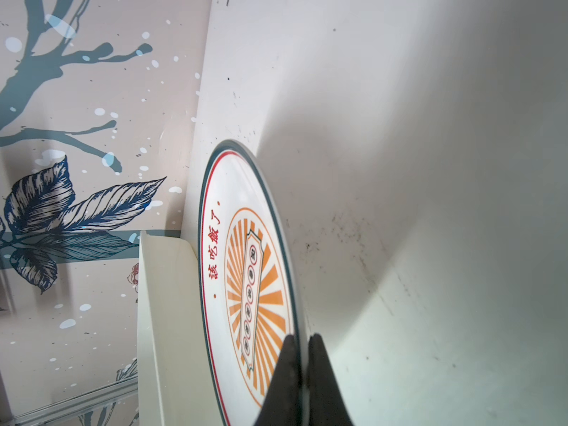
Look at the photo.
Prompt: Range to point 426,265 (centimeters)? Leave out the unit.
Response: 11.3

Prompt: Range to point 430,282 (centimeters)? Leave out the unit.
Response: 11.1

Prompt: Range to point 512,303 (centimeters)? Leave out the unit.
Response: 8.5

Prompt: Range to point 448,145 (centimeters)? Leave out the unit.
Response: 10.4

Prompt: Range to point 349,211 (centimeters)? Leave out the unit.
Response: 15.5

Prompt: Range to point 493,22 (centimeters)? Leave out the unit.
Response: 8.9

